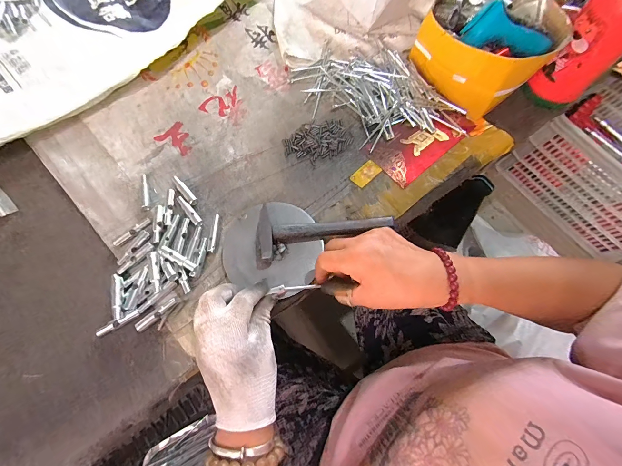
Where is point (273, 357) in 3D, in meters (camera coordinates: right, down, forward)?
(-0.039, 0.129, 0.298)

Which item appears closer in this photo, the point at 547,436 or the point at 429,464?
the point at 547,436

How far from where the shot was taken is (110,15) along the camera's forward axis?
49.0 cm

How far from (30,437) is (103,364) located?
93mm

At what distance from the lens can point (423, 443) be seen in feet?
0.890

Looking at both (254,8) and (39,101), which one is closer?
(39,101)

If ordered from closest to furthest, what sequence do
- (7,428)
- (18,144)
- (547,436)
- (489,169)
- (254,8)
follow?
(547,436) < (7,428) < (18,144) < (254,8) < (489,169)

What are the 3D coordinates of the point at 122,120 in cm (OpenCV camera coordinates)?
(-28.8, -17.2, 43.7)

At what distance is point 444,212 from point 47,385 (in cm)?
79.8

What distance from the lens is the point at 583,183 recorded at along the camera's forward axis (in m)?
0.897

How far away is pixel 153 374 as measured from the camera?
0.325 m

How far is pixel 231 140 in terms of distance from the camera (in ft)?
1.406

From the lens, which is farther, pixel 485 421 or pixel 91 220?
pixel 91 220

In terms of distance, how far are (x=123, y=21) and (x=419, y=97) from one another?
51.4cm

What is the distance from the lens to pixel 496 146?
1.418 feet

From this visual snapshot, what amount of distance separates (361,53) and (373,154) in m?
0.195

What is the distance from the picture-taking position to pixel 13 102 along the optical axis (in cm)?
42.2

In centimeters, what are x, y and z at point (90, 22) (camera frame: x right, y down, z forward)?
(-37.4, -35.8, 48.6)

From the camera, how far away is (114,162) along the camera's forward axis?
413 millimetres

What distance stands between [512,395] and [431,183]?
0.874ft

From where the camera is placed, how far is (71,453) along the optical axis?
0.996 ft

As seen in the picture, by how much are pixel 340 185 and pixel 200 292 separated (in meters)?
0.235

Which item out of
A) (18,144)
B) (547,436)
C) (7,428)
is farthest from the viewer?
(18,144)
